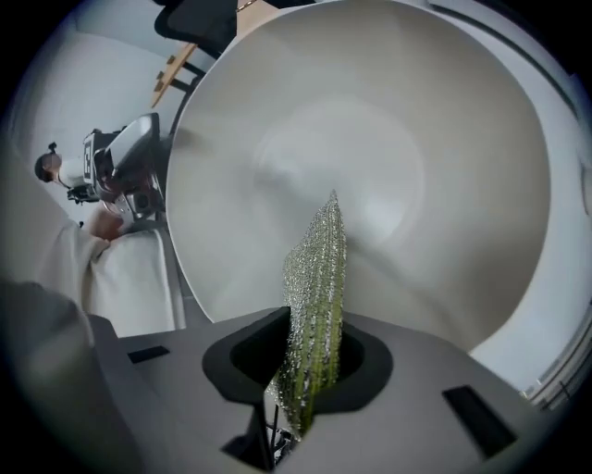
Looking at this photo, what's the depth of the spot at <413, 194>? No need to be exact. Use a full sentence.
In this image, the depth of the spot at <413, 194> is roughly 12 centimetres.
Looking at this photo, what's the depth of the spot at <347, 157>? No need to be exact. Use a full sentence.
In this image, the depth of the spot at <347, 157> is roughly 15 centimetres.
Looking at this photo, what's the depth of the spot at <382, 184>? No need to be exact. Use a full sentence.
In this image, the depth of the spot at <382, 184> is roughly 14 centimetres.
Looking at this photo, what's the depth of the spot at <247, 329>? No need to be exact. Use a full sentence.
In this image, the depth of the spot at <247, 329> is roughly 7 centimetres.
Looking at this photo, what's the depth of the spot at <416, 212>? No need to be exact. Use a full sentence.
In this image, the depth of the spot at <416, 212> is roughly 12 centimetres.
